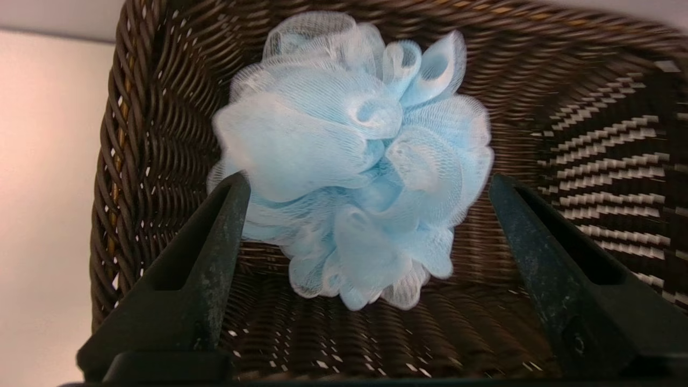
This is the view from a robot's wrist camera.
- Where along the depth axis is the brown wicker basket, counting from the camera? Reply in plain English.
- The estimated depth of the brown wicker basket from the camera is 9.2 inches.
